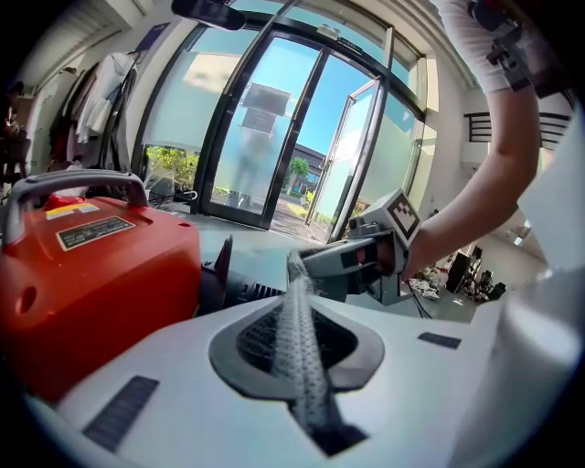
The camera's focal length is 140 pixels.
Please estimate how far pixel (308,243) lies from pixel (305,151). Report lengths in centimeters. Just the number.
142
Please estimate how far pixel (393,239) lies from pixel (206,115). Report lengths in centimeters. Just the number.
168
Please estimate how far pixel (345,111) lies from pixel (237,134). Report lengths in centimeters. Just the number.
165
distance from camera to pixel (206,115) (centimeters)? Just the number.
96
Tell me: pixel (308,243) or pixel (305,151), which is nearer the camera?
pixel (308,243)
